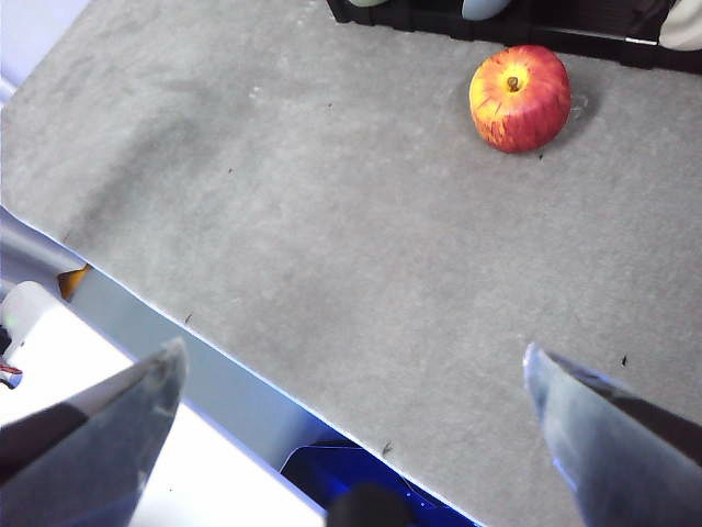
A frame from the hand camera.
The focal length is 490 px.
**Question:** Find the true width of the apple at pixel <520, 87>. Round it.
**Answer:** 7 centimetres.

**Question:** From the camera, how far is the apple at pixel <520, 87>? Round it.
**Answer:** 35 centimetres.

